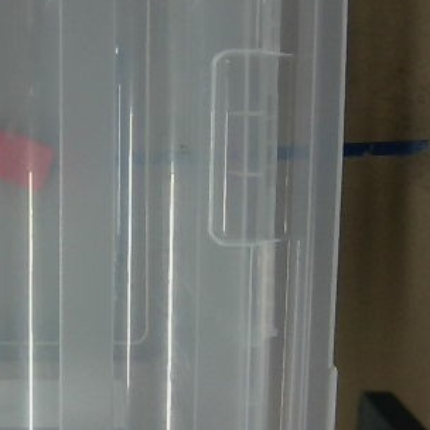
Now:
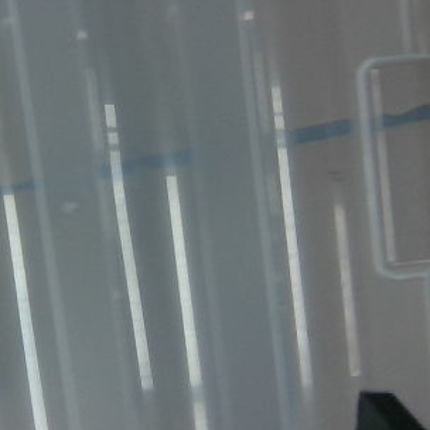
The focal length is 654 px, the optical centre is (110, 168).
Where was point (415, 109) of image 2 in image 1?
out of view
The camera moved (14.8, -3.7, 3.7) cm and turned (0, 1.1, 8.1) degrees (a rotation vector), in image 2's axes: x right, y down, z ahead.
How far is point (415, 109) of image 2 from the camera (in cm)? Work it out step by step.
In image 1: out of view, so can't triangulate
Estimated depth ≈ 43.9 cm
